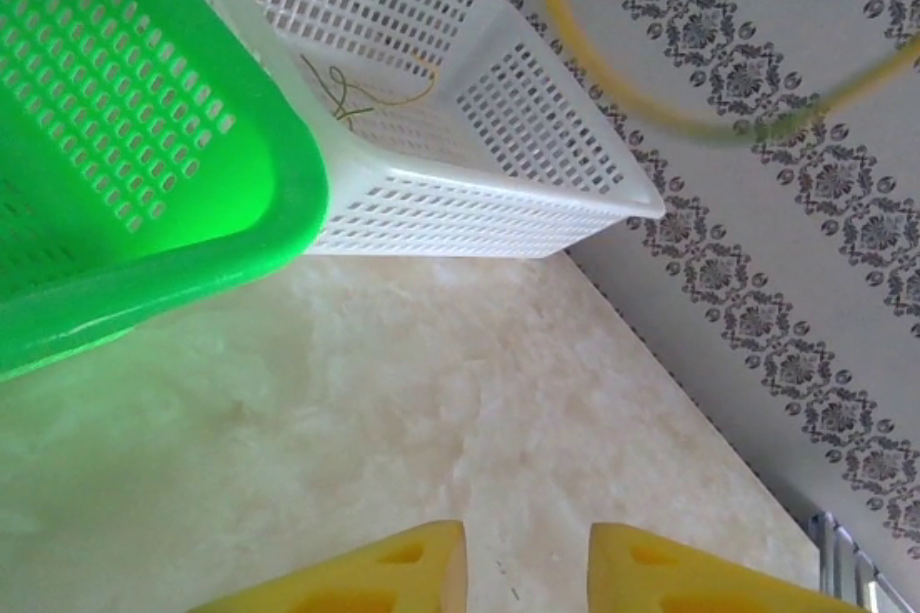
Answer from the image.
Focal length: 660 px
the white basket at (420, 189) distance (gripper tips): 22.2 centimetres
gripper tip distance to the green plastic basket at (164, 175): 23.6 centimetres
